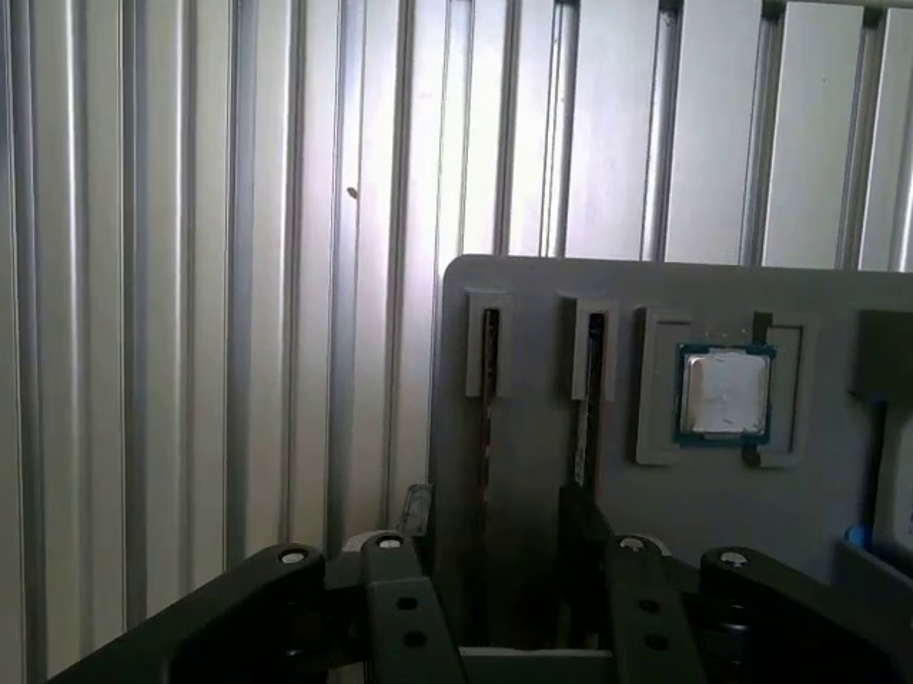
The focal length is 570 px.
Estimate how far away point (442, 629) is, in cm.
8.2
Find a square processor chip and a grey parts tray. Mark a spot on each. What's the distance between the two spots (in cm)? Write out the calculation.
Square processor chip: pixel (723, 381), depth: about 20.3 cm
Grey parts tray: pixel (781, 495), depth: about 22.0 cm
Offset in the image plane: about 5.5 cm
Depth offset = 22.0 - 20.3 = 1.7 cm
Total distance = sqrt(offset in the image plane^2 + depth offset^2) = sqrt(5.5^2 + 1.7^2) = 5.8 cm
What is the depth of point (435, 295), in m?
0.22
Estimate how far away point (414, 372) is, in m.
0.22
